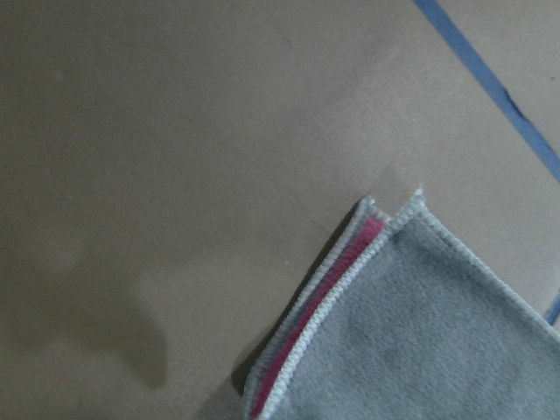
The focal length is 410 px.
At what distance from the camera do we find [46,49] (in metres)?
0.145

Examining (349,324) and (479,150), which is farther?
(479,150)

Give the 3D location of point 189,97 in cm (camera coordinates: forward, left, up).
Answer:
(16.1, 3.6, 4.5)

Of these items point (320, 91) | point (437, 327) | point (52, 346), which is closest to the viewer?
point (52, 346)

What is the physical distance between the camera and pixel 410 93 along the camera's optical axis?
19.1cm

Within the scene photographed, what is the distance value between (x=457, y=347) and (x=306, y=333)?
0.276 ft

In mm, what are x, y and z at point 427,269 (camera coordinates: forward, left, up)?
(195, -70, -27)

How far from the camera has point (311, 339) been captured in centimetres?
17.7

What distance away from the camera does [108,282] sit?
0.513ft

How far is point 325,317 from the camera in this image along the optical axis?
17.7cm

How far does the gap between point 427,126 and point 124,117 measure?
136mm

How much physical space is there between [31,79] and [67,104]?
14 mm

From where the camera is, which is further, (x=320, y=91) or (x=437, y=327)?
(x=437, y=327)

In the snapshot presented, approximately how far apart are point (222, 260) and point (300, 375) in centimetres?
6.2

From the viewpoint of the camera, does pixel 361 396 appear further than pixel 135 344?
Yes

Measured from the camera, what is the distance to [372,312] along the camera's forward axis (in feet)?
0.612

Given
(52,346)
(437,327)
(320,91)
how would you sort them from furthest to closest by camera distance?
(437,327)
(320,91)
(52,346)

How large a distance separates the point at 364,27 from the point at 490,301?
0.148 meters

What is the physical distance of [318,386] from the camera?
7.10 inches

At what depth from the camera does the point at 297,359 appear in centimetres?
17.3

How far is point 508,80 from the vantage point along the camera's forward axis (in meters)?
0.208

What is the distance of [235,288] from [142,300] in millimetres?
38

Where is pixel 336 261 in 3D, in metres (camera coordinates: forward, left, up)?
(0.181, -0.025, -0.022)
